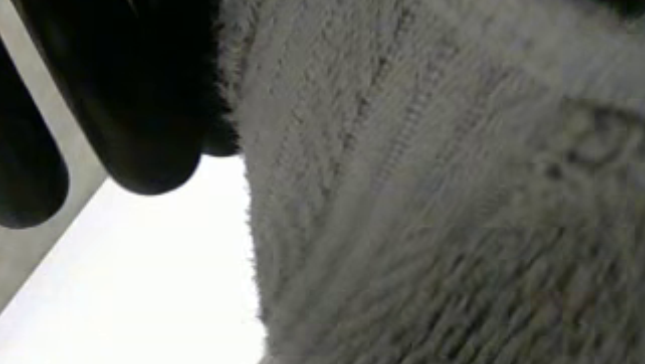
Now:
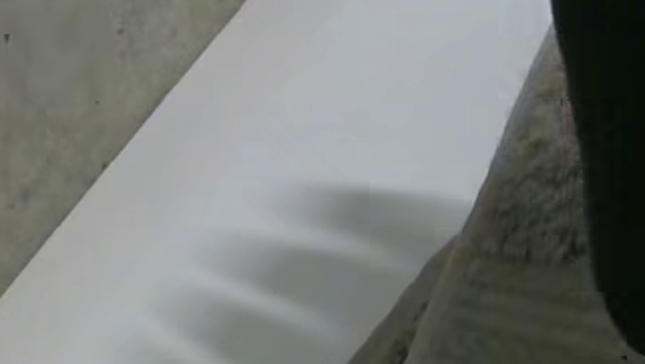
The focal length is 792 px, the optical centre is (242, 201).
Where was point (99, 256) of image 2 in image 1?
[38, 339]
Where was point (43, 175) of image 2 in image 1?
out of view
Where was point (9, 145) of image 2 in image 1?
out of view
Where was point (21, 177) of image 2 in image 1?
out of view
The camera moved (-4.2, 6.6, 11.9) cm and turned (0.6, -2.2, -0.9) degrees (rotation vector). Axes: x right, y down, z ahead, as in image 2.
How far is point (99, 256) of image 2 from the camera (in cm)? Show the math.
Match in image 1: (38, 339)
Lens distortion: small
Without the rotation = (38, 339) rotated by (-0.6, 2.2, 0.9) degrees = (68, 343)
Parallax in y = 343 - 256 = 87 px
Pixels from centre = 343 - 201 = 142 px
Depth = (focal length * move down - pixels from centre * move ahead) / parallax = (792 * 6.6 - 142 * 11.9) / 87 = (5227.2 - 1689.8) / 87 = 3537.4 / 87 = 40.7 cm
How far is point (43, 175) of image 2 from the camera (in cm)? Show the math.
Match in image 1: out of view, so can't triangulate
Depth ~ 49.8 cm
